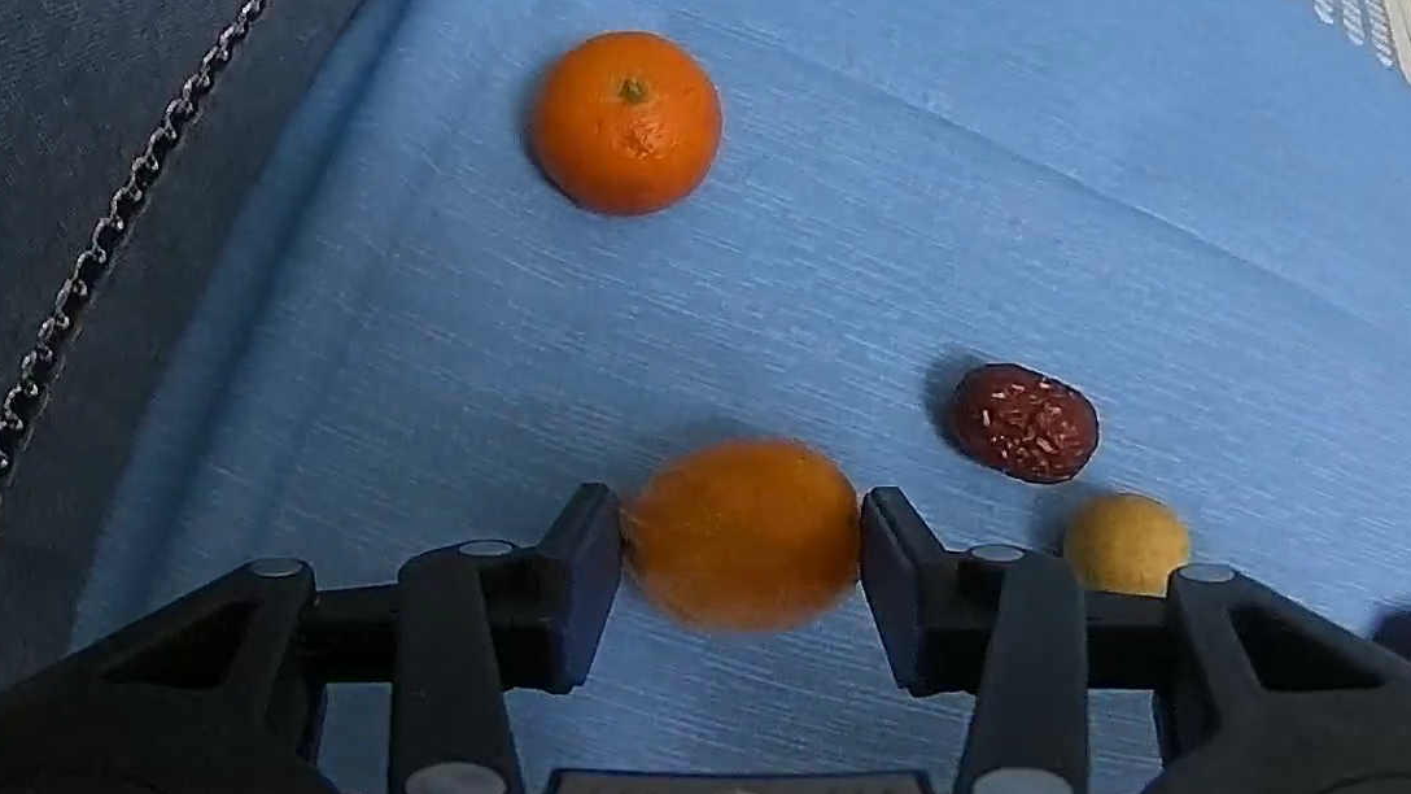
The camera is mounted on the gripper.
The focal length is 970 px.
Moving leftward in the image from the small oval orange fruit at (745,533), is the gripper heading toward or away from the dark red date?
A) away from
B) toward
=> A)
Scanning the picture left to right like English text, which would you reach first, the small oval orange fruit at (745,533) or the dark red date?
A) the small oval orange fruit
B) the dark red date
=> A)
If this photo were turned upside down, would the small yellow fruit at (1123,540) show up to the left or right of the round tangerine at (625,139)?
A) left
B) right
=> A)
